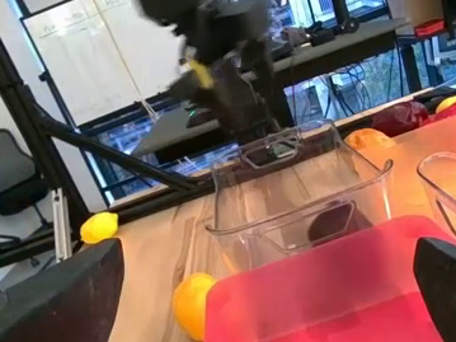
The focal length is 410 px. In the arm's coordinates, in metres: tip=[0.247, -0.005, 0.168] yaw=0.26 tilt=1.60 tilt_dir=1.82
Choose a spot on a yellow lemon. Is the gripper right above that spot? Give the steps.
Yellow lemon: at (189, 294)
Going straight down, the gripper lands: below the picture
Error right in the picture ≈ -0.108 m
Error up in the picture ≈ 0.229 m
Picture right, in the arm's axes = (cos(yaw), sin(yaw)) = (cos(0.26), sin(0.26)) = (0.966, 0.257)
Picture up, in the arm's axes = (-sin(yaw), cos(yaw)) = (-0.257, 0.966)
Move = error right · picture right + error up · picture up = -0.108 · (0.966, 0.257) + 0.229 · (-0.257, 0.966) = (-0.163, 0.193) m
Target = tip + move = (0.247, -0.005) + (-0.163, 0.193) = (0.084, 0.188) m
Length of the move = √((-0.163)² + 0.193²) = 0.253 m
Lined up (within 0.02 m)? 0.253 ≥ 0.02, so no
